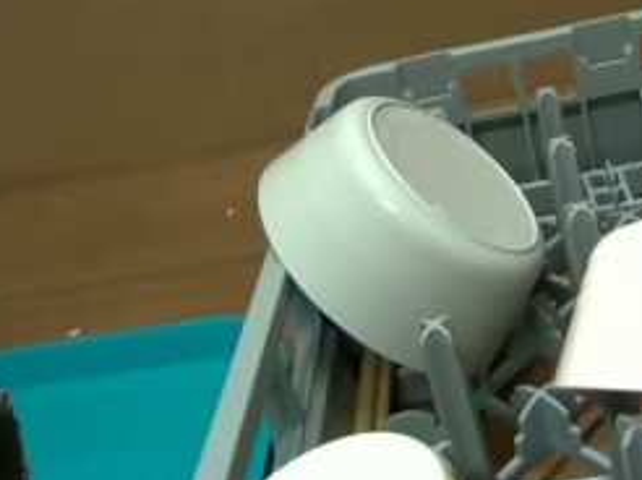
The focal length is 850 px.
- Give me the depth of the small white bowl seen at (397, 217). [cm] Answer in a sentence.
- From the lens, the small white bowl seen at (397, 217) is about 28.9 centimeters away.
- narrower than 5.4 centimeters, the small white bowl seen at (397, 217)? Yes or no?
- No.
